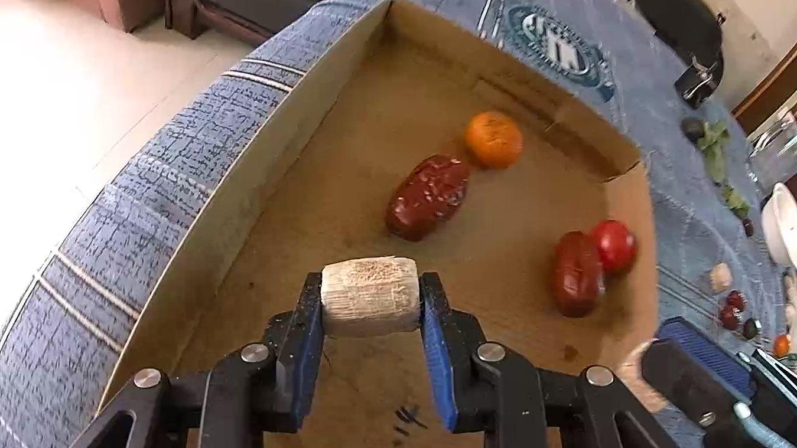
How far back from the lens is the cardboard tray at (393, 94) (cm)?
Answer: 20.9 centimetres
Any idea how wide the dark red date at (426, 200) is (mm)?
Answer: 25 millimetres
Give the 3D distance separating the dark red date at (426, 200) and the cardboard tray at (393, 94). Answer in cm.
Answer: 8.3 centimetres
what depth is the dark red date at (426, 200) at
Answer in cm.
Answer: 15.2 centimetres
